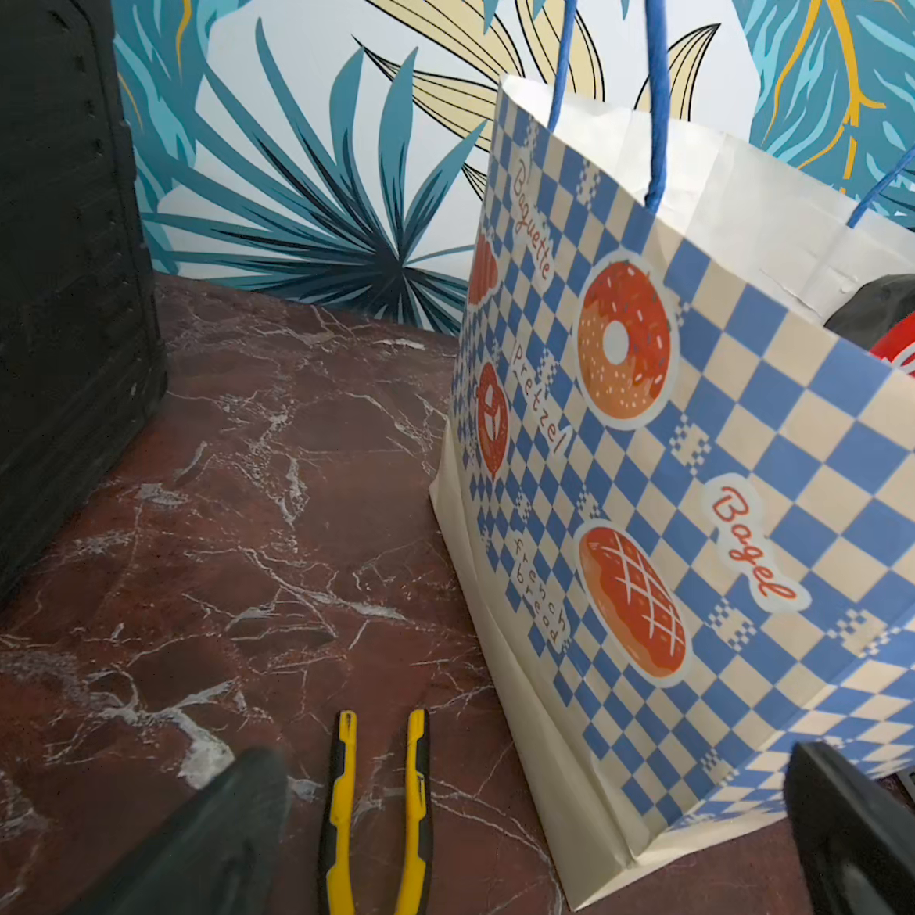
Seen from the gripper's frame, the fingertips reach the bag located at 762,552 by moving 57 millimetres to the right, 11 millimetres up and 45 millimetres forward.
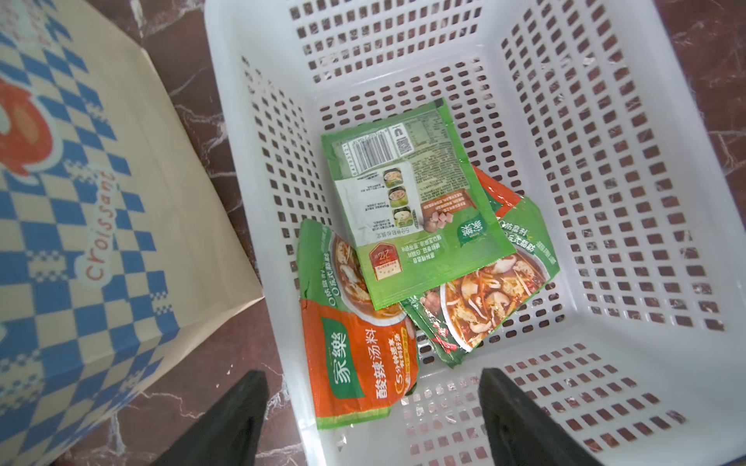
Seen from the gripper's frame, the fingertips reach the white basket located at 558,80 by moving 152 millimetres to the right, 95 millimetres up and 180 millimetres forward.
